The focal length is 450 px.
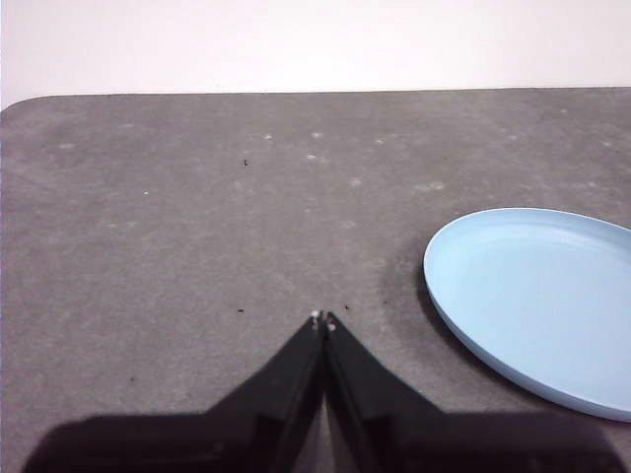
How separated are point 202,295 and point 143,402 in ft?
0.293

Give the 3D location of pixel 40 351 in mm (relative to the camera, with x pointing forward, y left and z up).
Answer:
(271, 170, -69)

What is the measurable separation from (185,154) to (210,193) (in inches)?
4.23

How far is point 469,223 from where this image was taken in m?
0.365

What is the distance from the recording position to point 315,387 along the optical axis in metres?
0.108

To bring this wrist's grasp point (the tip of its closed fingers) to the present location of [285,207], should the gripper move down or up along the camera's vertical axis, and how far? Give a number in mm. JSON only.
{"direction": "up", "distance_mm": 56}

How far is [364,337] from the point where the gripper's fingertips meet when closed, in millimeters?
162

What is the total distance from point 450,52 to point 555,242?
49.8 centimetres

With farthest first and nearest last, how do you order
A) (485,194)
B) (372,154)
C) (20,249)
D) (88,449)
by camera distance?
1. (372,154)
2. (485,194)
3. (20,249)
4. (88,449)

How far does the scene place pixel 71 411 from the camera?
0.237 meters

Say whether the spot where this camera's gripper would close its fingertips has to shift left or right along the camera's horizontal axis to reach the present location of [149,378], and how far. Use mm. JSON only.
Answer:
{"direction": "left", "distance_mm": 99}

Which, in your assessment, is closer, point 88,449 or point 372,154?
point 88,449

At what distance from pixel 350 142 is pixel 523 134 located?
240mm

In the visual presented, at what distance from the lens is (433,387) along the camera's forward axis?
257mm

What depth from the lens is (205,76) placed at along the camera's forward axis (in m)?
0.720

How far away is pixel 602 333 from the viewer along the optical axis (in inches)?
11.39

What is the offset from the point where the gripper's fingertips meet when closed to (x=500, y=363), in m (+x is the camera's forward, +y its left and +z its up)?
(0.113, -0.097, -0.042)

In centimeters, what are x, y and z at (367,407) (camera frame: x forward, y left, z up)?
(8.0, -0.8, -3.0)

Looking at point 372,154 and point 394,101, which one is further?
point 394,101

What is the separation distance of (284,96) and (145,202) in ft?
1.257

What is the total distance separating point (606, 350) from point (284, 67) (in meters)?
0.619

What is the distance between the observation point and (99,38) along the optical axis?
0.671 meters

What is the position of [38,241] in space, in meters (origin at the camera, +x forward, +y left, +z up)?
(0.367, 0.232, -0.004)

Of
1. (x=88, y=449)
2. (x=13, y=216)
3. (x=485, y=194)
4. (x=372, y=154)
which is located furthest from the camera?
(x=372, y=154)

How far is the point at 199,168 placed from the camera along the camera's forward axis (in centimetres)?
49.2

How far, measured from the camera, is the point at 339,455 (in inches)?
3.95

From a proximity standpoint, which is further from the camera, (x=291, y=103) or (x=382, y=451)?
(x=291, y=103)
